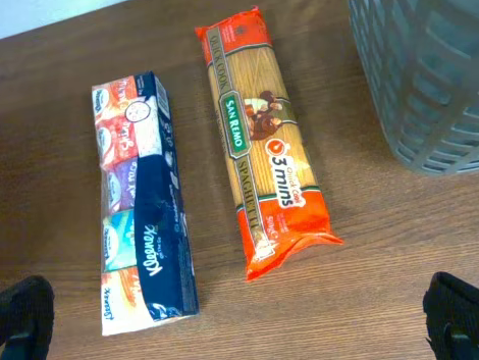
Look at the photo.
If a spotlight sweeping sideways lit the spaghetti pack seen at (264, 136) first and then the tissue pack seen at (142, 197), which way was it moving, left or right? Left
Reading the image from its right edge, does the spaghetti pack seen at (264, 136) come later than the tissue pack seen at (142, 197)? No
